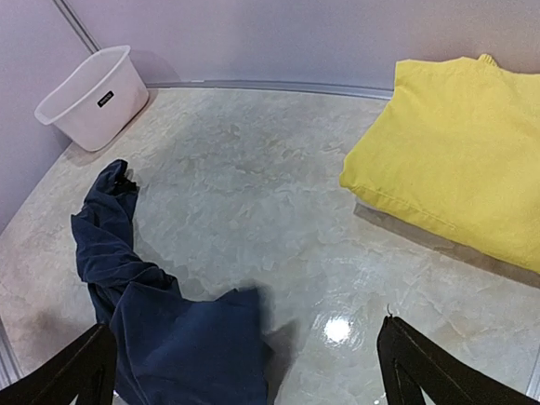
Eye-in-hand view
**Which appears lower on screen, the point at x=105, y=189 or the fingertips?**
the fingertips

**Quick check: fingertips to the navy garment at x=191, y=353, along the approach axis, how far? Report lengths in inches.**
4.6 in

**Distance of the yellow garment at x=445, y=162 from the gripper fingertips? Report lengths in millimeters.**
277 mm

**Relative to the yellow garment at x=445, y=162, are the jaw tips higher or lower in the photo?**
lower

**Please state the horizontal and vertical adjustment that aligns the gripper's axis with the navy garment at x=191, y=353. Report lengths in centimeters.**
left 5.1 cm / down 18.0 cm

